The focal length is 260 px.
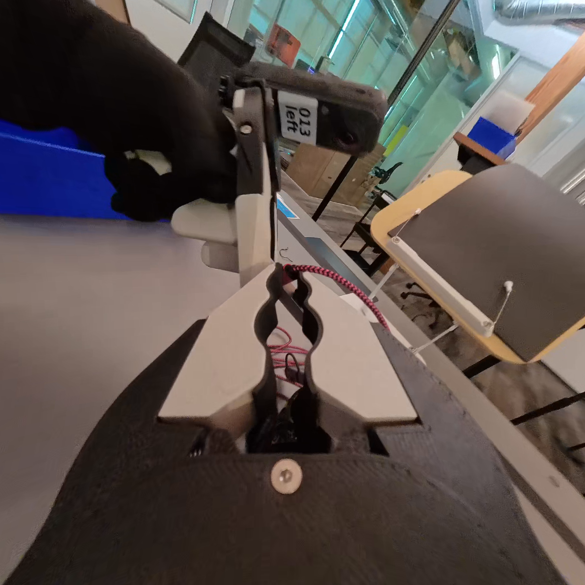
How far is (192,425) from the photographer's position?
2.42 inches

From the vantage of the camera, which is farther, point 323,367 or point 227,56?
point 227,56

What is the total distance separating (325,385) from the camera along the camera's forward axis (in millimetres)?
71

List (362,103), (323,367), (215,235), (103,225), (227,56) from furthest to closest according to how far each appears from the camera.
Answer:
(227,56), (103,225), (362,103), (215,235), (323,367)

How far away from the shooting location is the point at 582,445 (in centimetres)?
218.2

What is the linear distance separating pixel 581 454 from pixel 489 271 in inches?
130.98

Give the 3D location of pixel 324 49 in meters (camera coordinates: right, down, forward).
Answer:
(0.588, -4.582, 5.002)

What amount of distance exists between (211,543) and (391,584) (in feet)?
0.090

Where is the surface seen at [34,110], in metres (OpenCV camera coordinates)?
(-0.164, -0.115, 0.165)

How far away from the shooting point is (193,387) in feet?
0.229

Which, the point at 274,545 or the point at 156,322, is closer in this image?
the point at 274,545

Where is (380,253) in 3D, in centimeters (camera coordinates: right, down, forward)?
(72.9, -32.5, 220.5)

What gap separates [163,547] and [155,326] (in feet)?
1.002

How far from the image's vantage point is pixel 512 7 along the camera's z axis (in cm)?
261.3

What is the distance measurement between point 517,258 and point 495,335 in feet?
0.478

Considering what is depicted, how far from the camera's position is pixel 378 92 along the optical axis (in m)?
0.183

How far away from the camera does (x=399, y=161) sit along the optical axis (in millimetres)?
4466

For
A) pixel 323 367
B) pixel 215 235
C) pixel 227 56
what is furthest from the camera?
pixel 227 56

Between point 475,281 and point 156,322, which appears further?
point 475,281

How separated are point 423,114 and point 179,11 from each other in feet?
13.163

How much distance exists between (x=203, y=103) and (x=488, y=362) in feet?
7.284

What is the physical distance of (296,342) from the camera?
41.4cm

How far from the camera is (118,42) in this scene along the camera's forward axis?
15.3 cm
